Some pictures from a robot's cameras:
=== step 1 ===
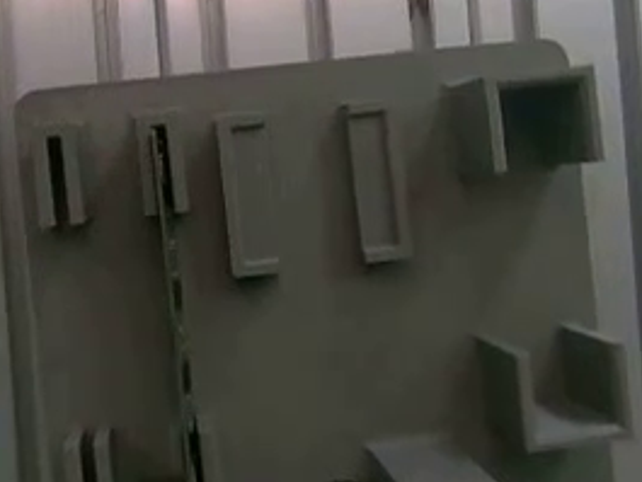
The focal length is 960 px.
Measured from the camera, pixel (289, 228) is 35.3 cm away.
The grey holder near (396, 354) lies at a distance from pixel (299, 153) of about 8.2 cm.
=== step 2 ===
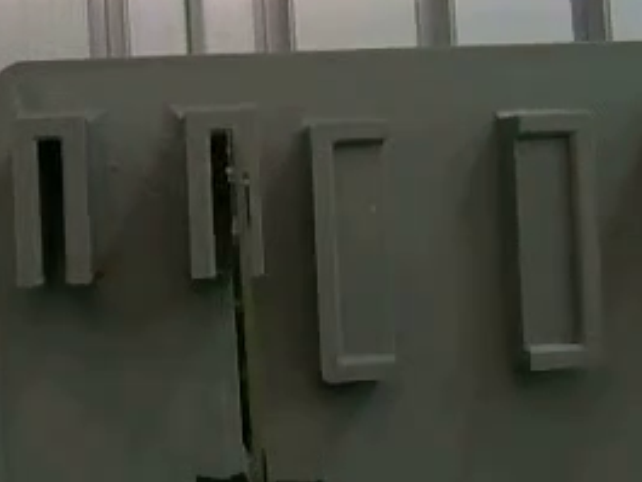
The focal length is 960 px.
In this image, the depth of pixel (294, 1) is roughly 22.8 cm.
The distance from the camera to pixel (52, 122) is 19.7 cm.
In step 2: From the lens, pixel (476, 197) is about 23.0 cm away.
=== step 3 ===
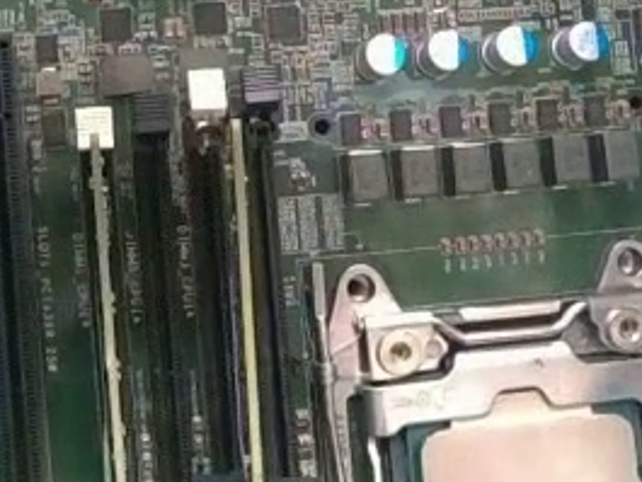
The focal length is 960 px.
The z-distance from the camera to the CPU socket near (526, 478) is 19.5 cm.
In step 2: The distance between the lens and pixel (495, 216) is 23.1 cm.
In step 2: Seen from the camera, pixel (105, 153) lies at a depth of 21.4 cm.
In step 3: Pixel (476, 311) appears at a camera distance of 19.4 cm.
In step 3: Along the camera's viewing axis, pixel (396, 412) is 19.0 cm out.
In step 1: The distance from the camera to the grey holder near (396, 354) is 36.4 cm.
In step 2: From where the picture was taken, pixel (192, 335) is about 22.2 cm away.
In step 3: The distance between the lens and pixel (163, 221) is 18.3 cm.
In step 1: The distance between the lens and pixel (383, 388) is 36.5 cm.
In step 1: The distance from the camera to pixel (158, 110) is 33.7 cm.
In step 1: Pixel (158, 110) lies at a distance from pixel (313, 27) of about 7.0 cm.
